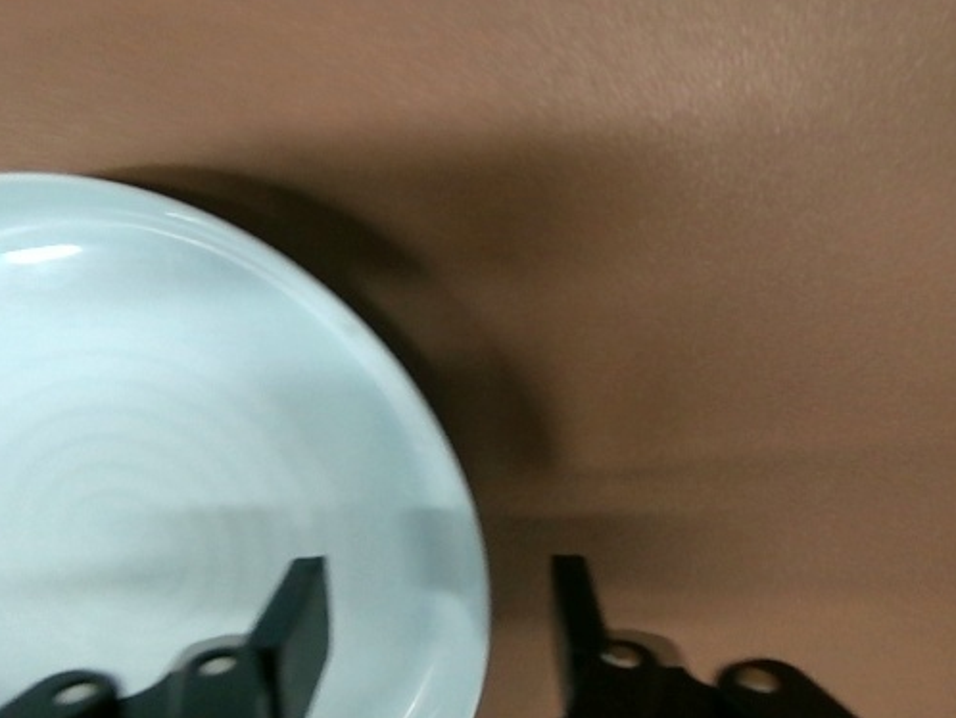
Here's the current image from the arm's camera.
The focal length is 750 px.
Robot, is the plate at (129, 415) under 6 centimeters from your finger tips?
no
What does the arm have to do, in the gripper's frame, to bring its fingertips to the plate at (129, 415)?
left: 7.4 centimeters, up: 3.6 centimeters, forward: 1.7 centimeters
